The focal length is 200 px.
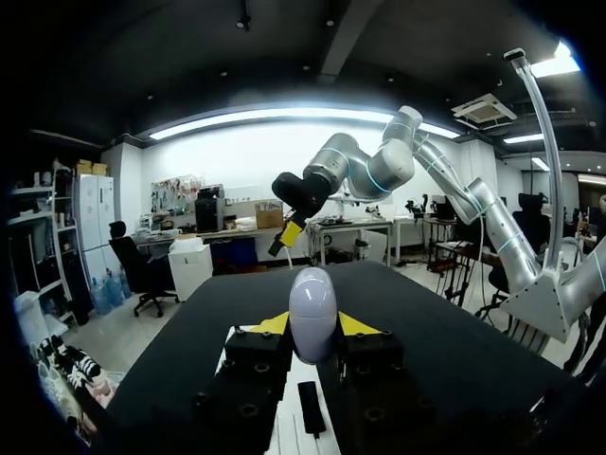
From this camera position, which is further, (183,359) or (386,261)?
(386,261)

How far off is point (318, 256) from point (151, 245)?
2959 millimetres

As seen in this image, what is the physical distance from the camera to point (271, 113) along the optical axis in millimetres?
2473

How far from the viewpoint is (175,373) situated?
213mm

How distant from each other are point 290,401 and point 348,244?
317.8 cm

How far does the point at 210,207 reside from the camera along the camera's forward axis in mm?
2448

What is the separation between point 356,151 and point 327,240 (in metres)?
2.563

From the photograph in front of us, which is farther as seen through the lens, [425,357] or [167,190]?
[167,190]

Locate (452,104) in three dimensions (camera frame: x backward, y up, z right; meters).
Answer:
(-2.666, 2.725, 2.748)

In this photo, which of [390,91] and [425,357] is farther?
[390,91]

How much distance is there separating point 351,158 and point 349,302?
1.185 feet

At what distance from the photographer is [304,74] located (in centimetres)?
226.4

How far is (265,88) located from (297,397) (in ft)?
11.203

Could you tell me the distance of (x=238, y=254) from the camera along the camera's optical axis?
2759mm

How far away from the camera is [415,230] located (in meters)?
3.448

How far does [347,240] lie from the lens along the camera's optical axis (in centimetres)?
330.4

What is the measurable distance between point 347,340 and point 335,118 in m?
3.675

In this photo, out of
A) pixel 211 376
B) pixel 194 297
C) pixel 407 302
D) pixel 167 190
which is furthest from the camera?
pixel 167 190

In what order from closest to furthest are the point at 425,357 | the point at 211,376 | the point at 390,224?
1. the point at 211,376
2. the point at 425,357
3. the point at 390,224

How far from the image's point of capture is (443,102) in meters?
2.702

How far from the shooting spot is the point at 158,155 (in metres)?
2.604

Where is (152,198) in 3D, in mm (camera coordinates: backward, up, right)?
(-2679, 732, -2988)

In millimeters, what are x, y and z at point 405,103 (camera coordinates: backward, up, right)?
(-2750, 2442, 1606)
